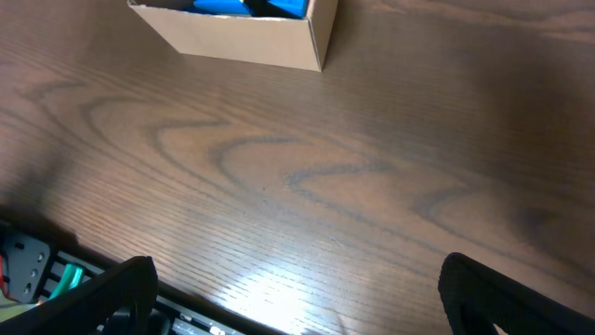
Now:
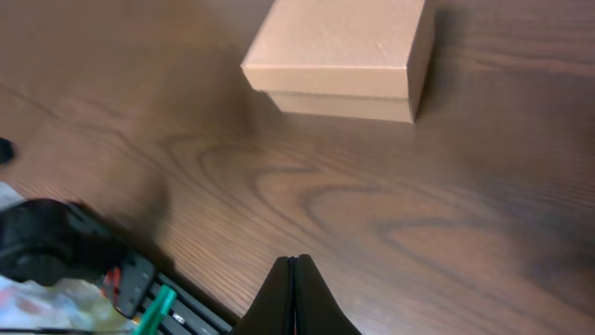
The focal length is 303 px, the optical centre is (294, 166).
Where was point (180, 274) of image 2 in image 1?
[87, 248]
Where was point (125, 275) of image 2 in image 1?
[12, 261]
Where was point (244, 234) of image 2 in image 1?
[152, 196]
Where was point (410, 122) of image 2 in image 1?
[317, 70]
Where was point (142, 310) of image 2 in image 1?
[46, 293]
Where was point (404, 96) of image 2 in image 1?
[311, 42]
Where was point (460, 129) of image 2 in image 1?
[365, 75]
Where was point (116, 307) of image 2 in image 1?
[9, 296]
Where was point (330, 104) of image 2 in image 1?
[233, 48]
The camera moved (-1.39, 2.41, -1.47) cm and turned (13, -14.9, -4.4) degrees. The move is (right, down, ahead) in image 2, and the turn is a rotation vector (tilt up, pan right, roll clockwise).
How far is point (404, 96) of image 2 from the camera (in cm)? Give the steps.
In image 1: (311, 42)
Lens distortion: small
Corrected for the turn = (311, 42) rotated by (-13, 14.9, 4.4) degrees = (397, 117)
Disparity in y = 117 - 96 = 21 px
Pixels from centre = 117 - 166 = -49 px
Depth = (focal length * move down - pixels from centre * move ahead) / disparity = (303 * 2.41 - (-49) * (-1.47)) / 21 = (730.23 - 72.03) / 21 = 658.2 / 21 = 31.3 cm
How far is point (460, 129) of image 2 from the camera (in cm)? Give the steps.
In image 1: (365, 75)
Lens distortion: small
Corrected for the turn = (365, 75) rotated by (-13, 14.9, 4.4) degrees = (456, 150)
Disparity in y = 150 - 129 = 21 px
Pixels from centre = 150 - 166 = -16 px
Depth = (focal length * move down - pixels from centre * move ahead) / disparity = (303 * 2.41 - (-16) * (-1.47)) / 21 = (730.23 - 23.52) / 21 = 706.71 / 21 = 33.7 cm
